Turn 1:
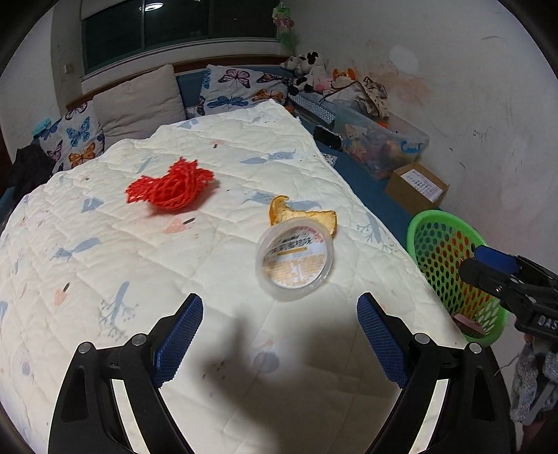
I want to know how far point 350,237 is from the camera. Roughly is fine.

About 230 mm.

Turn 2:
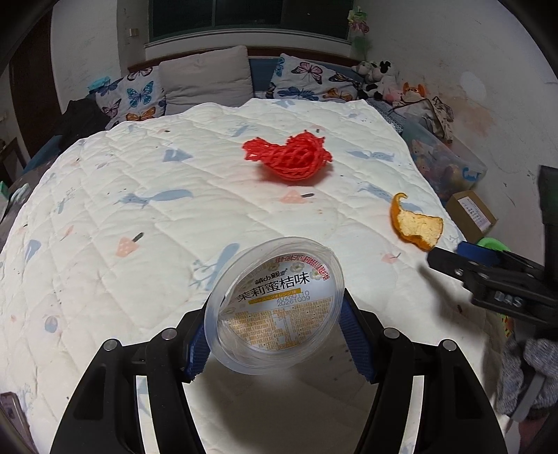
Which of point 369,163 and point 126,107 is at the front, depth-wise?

Point 369,163.

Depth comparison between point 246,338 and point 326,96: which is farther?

Point 326,96.

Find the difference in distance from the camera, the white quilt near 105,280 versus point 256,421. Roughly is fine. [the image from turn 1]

About 57 mm.

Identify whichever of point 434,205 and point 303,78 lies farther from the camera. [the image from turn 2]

Point 303,78.

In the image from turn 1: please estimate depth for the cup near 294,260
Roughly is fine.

About 178 mm.

